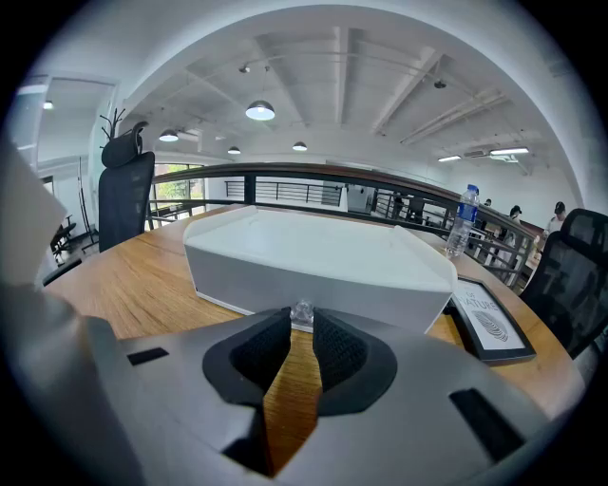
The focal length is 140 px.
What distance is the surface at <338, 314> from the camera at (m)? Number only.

0.086

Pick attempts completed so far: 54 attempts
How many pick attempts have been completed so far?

So far, 54 pick attempts have been completed.

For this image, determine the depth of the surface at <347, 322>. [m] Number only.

0.075

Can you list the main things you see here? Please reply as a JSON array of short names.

["white box", "wooden table", "plastic bottle", "black framed sign", "office chairs", "railing", "ceiling lamps", "gripper", "people"]

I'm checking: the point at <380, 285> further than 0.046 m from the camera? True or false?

true

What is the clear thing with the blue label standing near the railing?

A plastic bottle

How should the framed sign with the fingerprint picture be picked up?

Grip it gently by its black frame and avoid pressing on the front.

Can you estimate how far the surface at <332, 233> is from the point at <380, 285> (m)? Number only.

0.074

